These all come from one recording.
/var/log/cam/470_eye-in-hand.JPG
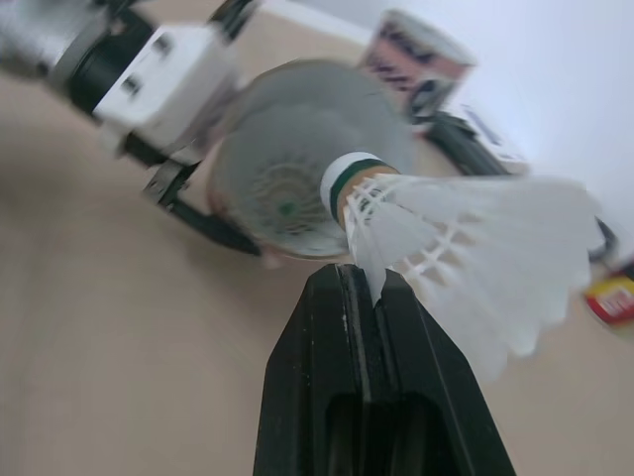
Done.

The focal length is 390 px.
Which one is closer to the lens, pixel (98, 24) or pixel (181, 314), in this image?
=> pixel (98, 24)
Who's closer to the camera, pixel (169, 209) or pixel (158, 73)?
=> pixel (158, 73)
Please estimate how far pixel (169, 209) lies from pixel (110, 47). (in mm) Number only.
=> 78
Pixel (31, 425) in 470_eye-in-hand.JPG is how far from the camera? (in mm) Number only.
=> 152
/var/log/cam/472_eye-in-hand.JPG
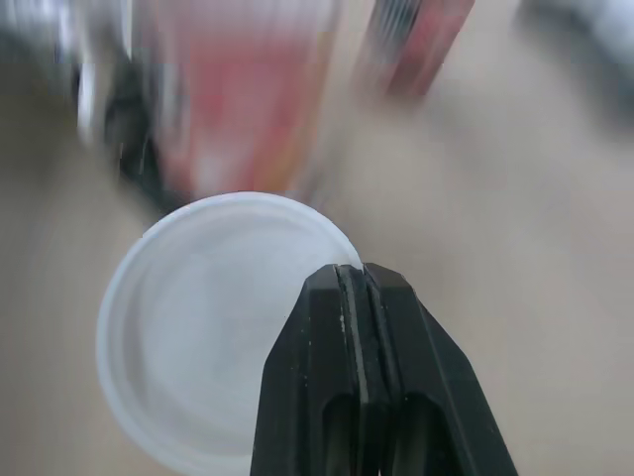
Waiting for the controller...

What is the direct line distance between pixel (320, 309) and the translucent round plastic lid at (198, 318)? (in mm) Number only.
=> 45
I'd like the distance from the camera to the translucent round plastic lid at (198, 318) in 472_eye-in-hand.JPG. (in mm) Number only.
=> 101
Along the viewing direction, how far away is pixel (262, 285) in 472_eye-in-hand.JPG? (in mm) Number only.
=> 103
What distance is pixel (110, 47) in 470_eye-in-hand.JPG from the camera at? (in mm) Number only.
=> 175
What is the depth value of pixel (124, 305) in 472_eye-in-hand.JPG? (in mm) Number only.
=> 94
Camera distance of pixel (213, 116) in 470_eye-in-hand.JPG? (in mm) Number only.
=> 159
